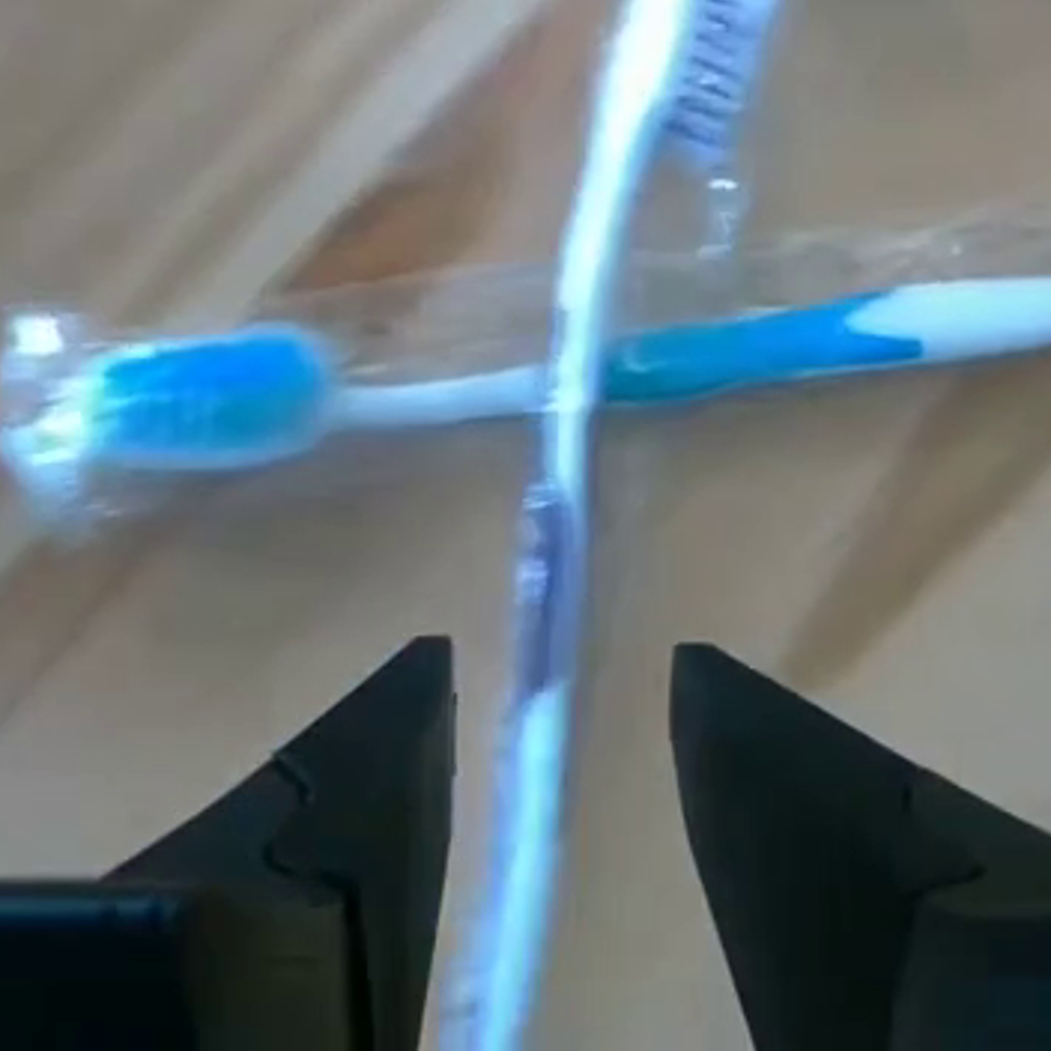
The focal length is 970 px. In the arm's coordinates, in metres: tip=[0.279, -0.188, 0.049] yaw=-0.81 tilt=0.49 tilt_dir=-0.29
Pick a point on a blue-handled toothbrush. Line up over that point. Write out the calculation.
Blue-handled toothbrush: pixel (706, 356)
Where the gripper would land: (432, 626)
Offset right in the image ≈ 0.041 m
Offset up in the image ≈ 0.040 m
Image right, in the arm's axes = (cos(yaw), sin(yaw)) = (cos(-0.81), sin(-0.81)) = (0.689, -0.724)
Image up, in the arm's axes = (-sin(yaw), cos(yaw)) = (0.724, 0.689)
Move = offset right × image right + offset up × image up = 0.041 × (0.689, -0.724) + 0.040 × (0.724, 0.689) = (0.057, -0.002) m
Goal = tip + move = (0.279, -0.188) + (0.057, -0.002) = (0.336, -0.190) m
Distance to move = √(0.057² + (-0.002)²) = 0.057 m
Lined up before the move (within 0.02 m)? 0.057 ≥ 0.02, so no
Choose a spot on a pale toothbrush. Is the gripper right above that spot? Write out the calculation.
Pale toothbrush: pixel (550, 488)
Where the gripper would land: (432, 626)
Offset right in the image ≈ 0.018 m
Offset up in the image ≈ 0.020 m
Image right, in the arm's axes = (cos(yaw), sin(yaw)) = (cos(-0.81), sin(-0.81)) = (0.689, -0.724)
Image up, in the arm's axes = (-sin(yaw), cos(yaw)) = (0.724, 0.689)
Move = offset right × image right + offset up × image up = 0.018 × (0.689, -0.724) + 0.020 × (0.724, 0.689) = (0.027, 0.001) m
Goal = tip + move = (0.279, -0.188) + (0.027, 0.001) = (0.306, -0.187) m
Distance to move = √(0.027² + 0.001²) = 0.027 m
Lined up (within 0.02 m)? 0.027 ≥ 0.02, so no
